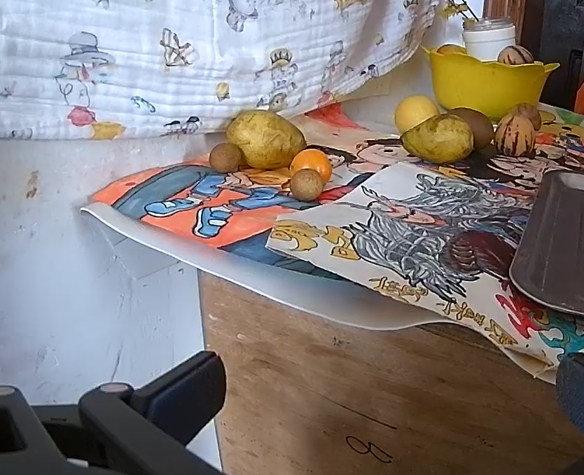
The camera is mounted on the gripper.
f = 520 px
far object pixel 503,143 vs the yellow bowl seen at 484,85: The yellow bowl seen at 484,85.
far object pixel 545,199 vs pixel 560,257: Pixel 545,199.
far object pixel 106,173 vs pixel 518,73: Pixel 518,73.
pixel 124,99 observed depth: 0.370 meters.
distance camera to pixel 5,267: 0.338 meters.
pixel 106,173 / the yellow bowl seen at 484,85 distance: 0.536 meters.
